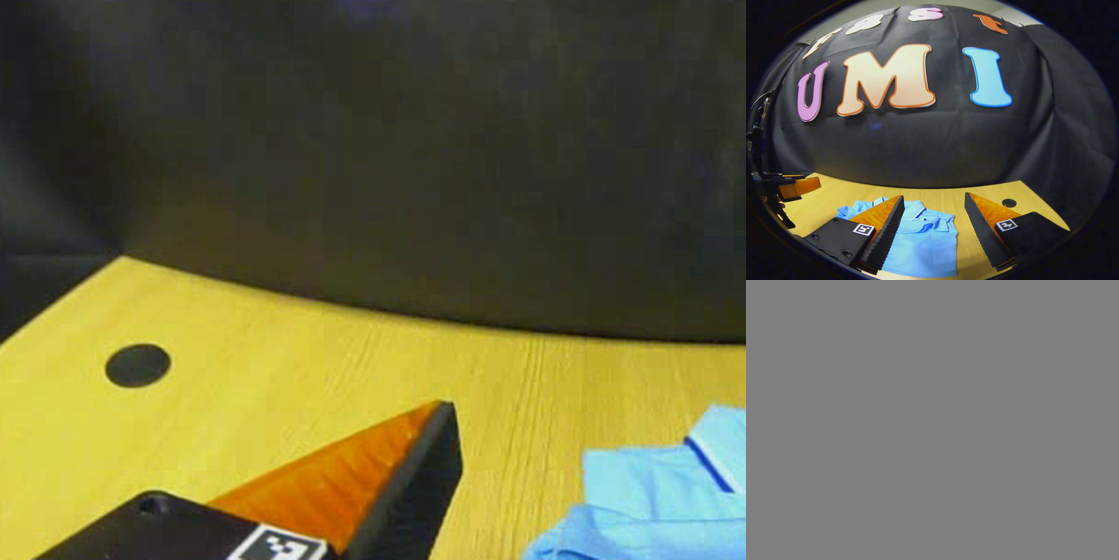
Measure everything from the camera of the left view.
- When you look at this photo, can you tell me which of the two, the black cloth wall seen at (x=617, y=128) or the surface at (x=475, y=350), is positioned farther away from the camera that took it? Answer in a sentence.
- The more distant is the surface at (x=475, y=350).
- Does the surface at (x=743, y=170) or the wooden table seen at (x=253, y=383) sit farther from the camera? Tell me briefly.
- The wooden table seen at (x=253, y=383).
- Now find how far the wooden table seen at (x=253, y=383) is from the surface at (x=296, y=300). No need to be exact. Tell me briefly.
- Around 4 in.
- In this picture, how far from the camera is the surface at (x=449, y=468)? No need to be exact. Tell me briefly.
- Depth: 6 in.
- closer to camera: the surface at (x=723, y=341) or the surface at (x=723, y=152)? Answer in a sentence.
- The nearer one is the surface at (x=723, y=152).
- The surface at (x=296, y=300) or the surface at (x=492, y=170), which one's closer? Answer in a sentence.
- That would be the surface at (x=492, y=170).
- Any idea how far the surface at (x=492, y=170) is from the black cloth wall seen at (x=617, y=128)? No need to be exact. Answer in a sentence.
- That's roughly 3 in.
